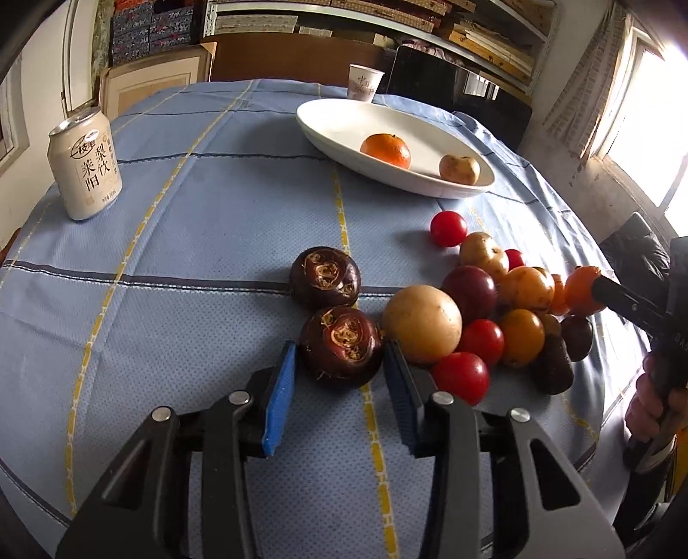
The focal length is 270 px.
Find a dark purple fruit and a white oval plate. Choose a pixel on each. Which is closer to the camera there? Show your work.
Dark purple fruit: pixel (340, 346), depth ≈ 11.6 cm
White oval plate: pixel (335, 125), depth ≈ 31.3 cm
Comparison: 11.6 < 31.3
Closer: dark purple fruit
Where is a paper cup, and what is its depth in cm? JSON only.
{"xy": [364, 80], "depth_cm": 41.1}
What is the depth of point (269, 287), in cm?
15.2
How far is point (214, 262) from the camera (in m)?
0.154
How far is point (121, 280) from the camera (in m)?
0.128
